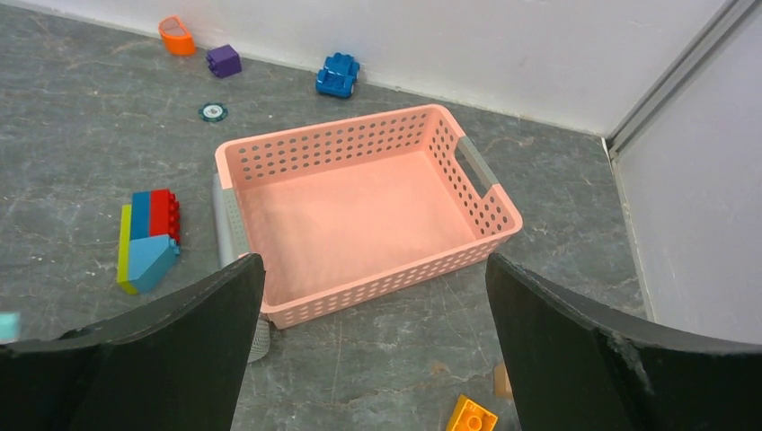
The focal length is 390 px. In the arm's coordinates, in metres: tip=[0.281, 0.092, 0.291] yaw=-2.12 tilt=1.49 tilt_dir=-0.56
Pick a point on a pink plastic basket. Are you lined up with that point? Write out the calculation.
Pink plastic basket: at (360, 213)
Where the gripper would land, going straight down: (341, 395)
Offset right in the picture ≈ 0.013 m
Offset up in the picture ≈ 0.217 m
Picture right, in the arm's axes = (cos(yaw), sin(yaw)) = (cos(-2.12), sin(-2.12)) = (-0.522, -0.853)
Picture up, in the arm's axes = (-sin(yaw), cos(yaw)) = (0.853, -0.522)
Move = offset right * picture right + offset up * picture up = 0.013 * (-0.522, -0.853) + 0.217 * (0.853, -0.522) = (0.178, -0.124) m
Goal = tip + move = (0.281, 0.092) + (0.178, -0.124) = (0.459, -0.032) m
Distance to move = sqrt(0.178^2 + (-0.124)^2) = 0.217 m
Lined up (within 0.02 m)? 0.217 >= 0.02, so no
